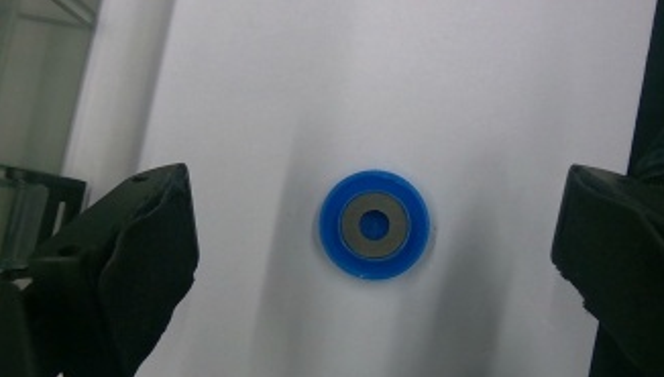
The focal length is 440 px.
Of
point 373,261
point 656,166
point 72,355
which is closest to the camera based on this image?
point 72,355

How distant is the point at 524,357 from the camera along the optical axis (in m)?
0.12

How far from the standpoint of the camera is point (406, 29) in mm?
130

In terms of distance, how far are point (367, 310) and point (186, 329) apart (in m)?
0.05

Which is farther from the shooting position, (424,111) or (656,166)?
(656,166)

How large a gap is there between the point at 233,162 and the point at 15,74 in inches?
2.15

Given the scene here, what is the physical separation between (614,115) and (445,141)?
49 mm

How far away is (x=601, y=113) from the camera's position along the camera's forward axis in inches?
4.88

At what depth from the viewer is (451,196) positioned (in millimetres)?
125

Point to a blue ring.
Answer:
(373, 225)

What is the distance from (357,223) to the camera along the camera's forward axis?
0.397 feet

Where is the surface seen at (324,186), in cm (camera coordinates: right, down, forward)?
(-0.2, 0.0, 12.8)

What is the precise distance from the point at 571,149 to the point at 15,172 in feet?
0.47

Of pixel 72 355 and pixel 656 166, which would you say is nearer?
pixel 72 355

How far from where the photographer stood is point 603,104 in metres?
0.12

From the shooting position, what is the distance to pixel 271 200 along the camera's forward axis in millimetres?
128

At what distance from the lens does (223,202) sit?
12.9 cm

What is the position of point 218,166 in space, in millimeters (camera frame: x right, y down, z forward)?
(-33, -6, 130)
